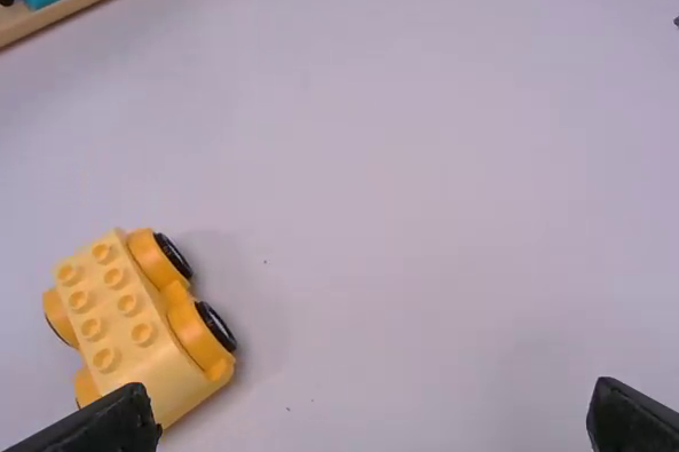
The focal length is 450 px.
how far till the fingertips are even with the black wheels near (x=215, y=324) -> About 87 millimeters
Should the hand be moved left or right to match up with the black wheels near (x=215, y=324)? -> Left
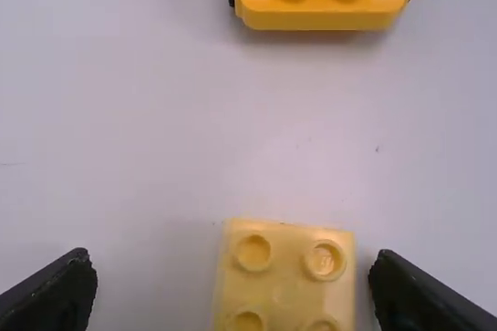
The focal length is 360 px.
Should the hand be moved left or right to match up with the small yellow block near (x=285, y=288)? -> Right
